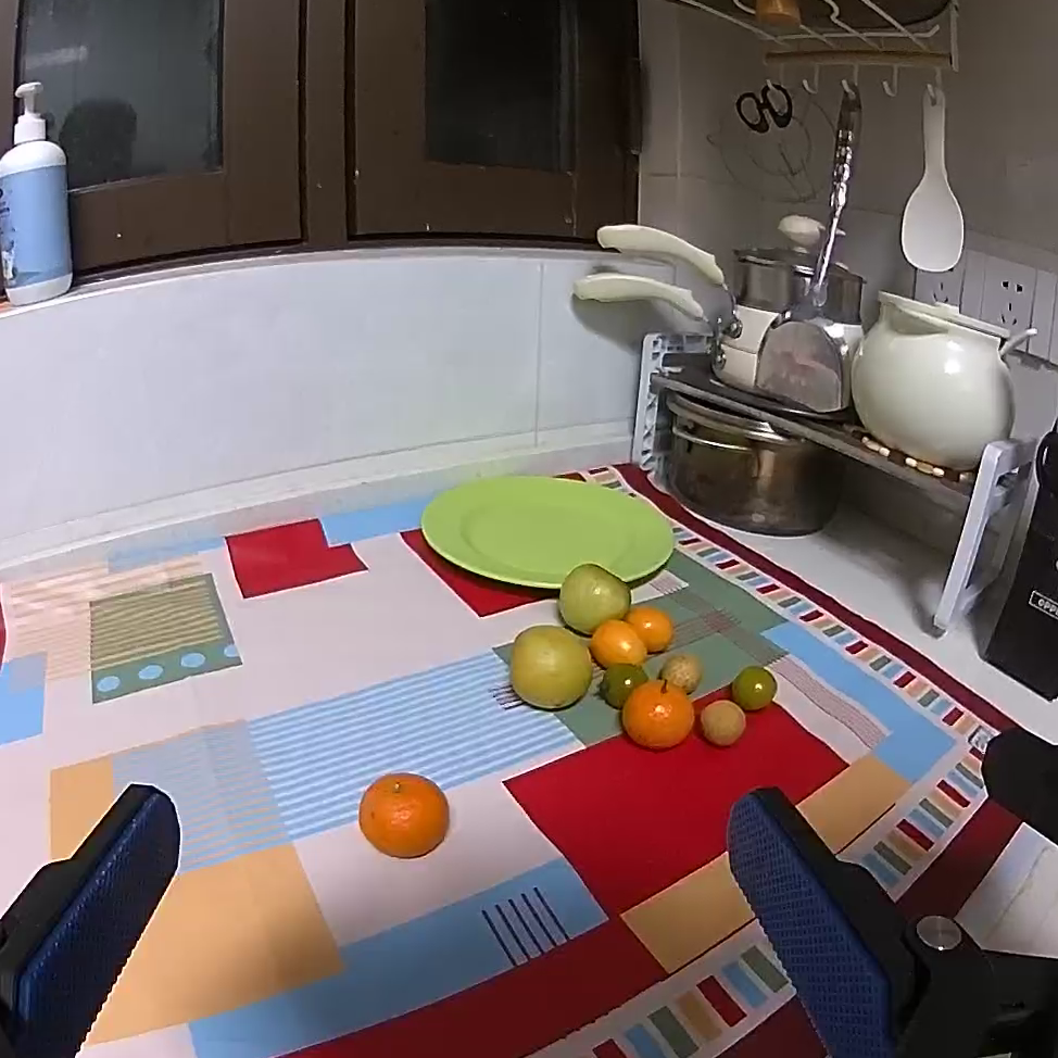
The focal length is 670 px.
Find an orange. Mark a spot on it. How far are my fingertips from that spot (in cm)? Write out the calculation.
Where the fingertips would meet: pixel (452, 773), depth ~ 13.1 cm
Orange: pixel (403, 811), depth ~ 29.2 cm
Ahead = object depth - fingertip depth = 29.2 - 13.1 = 16.1 cm
Right of the fingertips ~ -2.3 cm
Down from the fingertips ~ 6.2 cm
Distance = sqrt(ahead**2 + right**2 + down**2) = sqrt(16.1**2 + (-2.3)**2 + 6.2**2) = 17.4 cm
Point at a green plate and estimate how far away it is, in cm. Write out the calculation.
Location: (529, 532)
Edges: (421, 523), (672, 542)
Span in the image = sqrt((672 - 421)**2 + (542 - 523)**2) = 252 px
Actual span ~ 22.0 cm
Depth = focal length * actual span / span in the image = 670 * 22.0 / 252 = 58.5 cm
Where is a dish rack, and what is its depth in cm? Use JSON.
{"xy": [989, 498], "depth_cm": 37.9}
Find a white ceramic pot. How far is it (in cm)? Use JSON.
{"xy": [934, 394], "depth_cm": 40.2}
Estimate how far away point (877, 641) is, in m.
0.454
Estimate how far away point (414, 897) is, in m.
0.282
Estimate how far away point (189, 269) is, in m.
0.477
